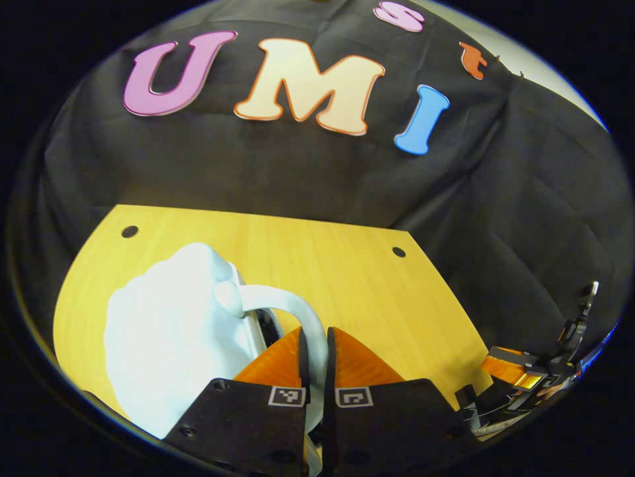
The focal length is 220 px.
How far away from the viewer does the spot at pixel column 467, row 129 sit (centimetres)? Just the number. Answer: 52.3
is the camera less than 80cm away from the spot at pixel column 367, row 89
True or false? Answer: true
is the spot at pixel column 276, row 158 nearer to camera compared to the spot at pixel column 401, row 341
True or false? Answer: false
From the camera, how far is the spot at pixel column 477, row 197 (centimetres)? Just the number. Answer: 76.5
